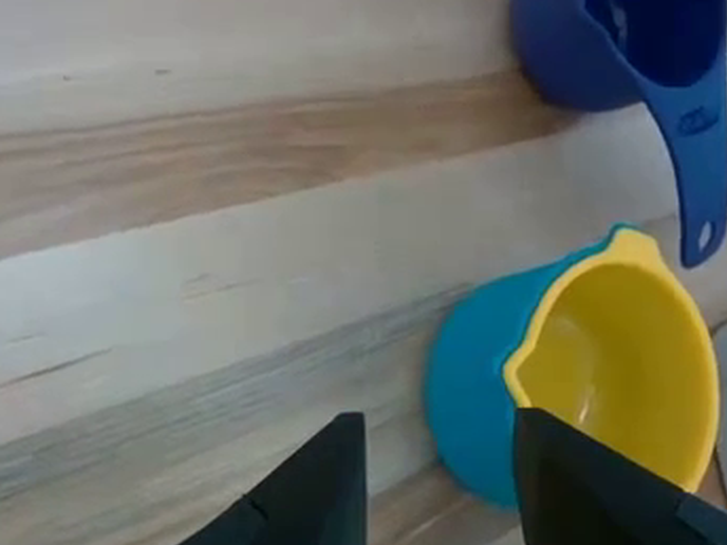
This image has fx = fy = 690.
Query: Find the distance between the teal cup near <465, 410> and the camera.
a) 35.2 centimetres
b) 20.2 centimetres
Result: b
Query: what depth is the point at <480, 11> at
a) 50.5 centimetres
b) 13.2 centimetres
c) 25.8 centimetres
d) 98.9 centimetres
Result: c
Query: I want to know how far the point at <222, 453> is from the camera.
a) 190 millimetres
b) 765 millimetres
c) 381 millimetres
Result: a
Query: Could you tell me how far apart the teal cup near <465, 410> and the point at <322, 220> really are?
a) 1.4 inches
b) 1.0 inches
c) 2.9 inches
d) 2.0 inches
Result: c
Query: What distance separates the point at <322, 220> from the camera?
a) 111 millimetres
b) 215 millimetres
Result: b
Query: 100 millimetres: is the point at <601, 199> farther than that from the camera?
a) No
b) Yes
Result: b
